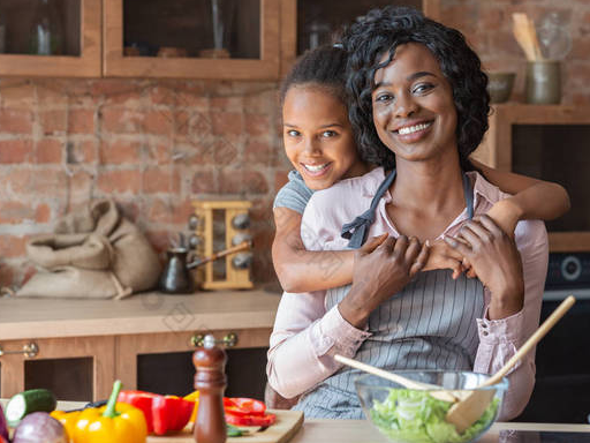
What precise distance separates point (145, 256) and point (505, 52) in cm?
171

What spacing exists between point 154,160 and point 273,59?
2.13 feet

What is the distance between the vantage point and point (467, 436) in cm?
129

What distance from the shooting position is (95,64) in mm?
2961

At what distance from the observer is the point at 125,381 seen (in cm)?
280

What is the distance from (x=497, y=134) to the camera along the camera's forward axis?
123 inches

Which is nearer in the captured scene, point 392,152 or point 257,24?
point 392,152

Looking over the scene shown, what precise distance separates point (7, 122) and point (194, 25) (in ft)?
2.59

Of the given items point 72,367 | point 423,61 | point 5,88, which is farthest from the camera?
point 5,88

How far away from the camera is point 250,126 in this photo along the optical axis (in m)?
3.53

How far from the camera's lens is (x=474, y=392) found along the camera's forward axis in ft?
4.09

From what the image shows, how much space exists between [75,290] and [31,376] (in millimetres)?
418

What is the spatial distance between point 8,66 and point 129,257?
778 mm

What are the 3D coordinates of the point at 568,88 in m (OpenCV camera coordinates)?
(1.15, -0.56, 3.80)

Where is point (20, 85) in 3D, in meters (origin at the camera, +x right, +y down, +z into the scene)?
(-1.01, -0.50, 3.29)

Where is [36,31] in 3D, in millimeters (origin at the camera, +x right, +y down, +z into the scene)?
(-854, -626, 2963)

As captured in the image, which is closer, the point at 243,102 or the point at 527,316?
the point at 527,316

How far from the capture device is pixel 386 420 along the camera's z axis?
1.29 m

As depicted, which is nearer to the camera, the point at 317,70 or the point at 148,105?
the point at 317,70

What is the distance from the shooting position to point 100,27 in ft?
9.72

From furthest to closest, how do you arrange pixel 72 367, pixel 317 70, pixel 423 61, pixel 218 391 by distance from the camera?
pixel 72 367 > pixel 317 70 > pixel 423 61 > pixel 218 391

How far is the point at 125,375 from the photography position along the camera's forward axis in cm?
279

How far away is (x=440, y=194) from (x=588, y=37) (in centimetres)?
236
